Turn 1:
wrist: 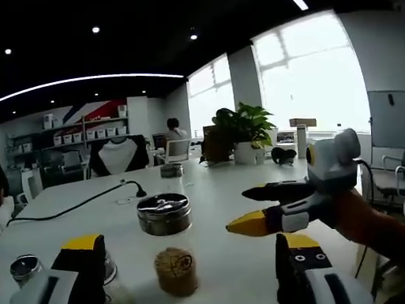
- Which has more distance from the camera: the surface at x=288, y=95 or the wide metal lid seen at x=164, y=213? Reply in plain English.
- the surface at x=288, y=95
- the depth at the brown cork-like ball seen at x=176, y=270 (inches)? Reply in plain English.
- It's roughly 5.4 in from the lens.
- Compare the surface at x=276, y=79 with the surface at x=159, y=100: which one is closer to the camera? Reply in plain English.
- I'd say the surface at x=276, y=79.
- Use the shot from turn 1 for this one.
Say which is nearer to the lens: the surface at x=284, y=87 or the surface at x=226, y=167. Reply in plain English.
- Looks like the surface at x=226, y=167.
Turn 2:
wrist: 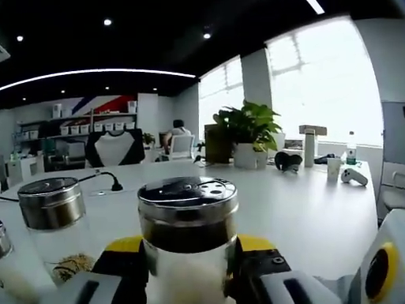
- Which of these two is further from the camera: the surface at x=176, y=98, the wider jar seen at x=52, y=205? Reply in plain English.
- The surface at x=176, y=98 is further away.
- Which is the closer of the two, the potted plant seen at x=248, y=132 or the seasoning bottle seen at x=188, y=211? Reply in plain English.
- The seasoning bottle.
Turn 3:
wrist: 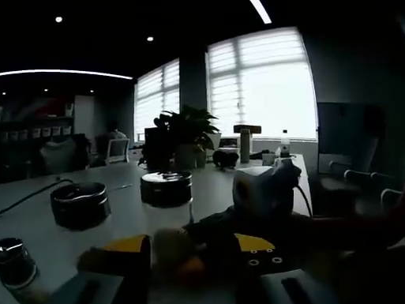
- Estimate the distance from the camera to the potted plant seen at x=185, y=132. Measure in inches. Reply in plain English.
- About 37.3 in from the camera.
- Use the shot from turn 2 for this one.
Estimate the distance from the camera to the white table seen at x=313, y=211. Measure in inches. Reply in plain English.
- About 11.2 in from the camera.
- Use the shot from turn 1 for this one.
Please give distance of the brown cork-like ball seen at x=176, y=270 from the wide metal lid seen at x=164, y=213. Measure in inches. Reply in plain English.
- About 2.8 in, straight-line.
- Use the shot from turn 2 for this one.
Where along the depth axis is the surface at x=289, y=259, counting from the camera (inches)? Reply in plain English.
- Close to 6.3 in.
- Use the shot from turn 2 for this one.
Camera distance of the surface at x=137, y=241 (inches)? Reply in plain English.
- Maybe 3.5 in.
